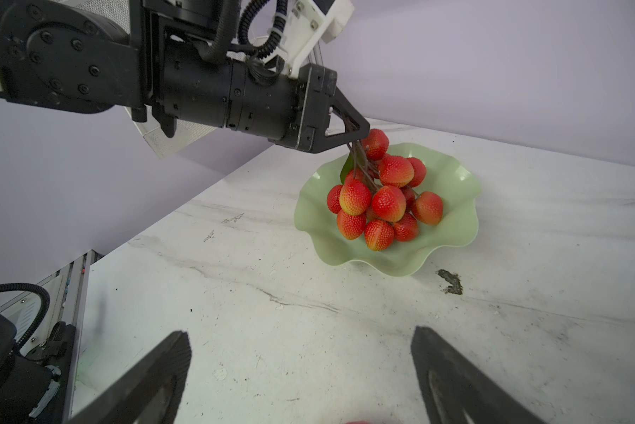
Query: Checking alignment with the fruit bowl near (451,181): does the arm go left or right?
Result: right
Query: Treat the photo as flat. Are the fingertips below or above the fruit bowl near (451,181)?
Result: below
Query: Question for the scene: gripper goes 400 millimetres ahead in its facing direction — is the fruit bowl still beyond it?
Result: nope
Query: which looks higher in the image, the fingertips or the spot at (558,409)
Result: the fingertips
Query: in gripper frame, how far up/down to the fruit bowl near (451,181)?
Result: 25 millimetres down
